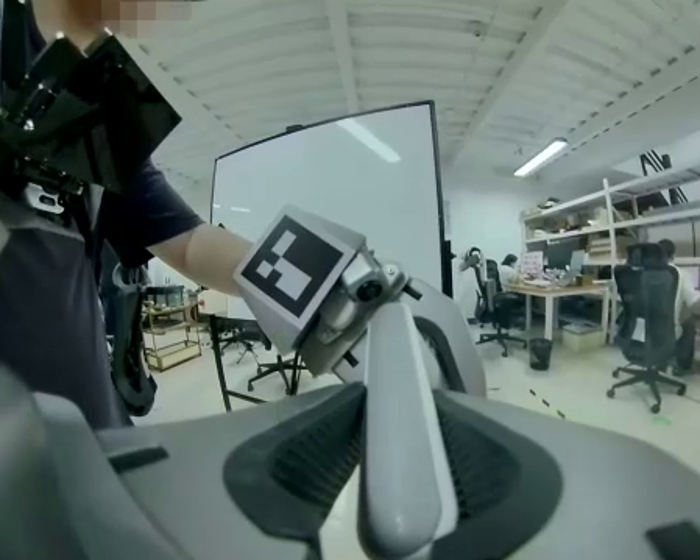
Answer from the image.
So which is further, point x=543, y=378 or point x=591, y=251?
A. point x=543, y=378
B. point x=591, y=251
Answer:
B
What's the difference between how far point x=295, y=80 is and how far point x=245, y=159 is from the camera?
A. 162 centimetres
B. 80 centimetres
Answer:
B
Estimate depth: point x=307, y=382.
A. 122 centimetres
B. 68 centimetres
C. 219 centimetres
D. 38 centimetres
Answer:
C
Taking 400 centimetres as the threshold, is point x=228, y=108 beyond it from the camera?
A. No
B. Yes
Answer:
A
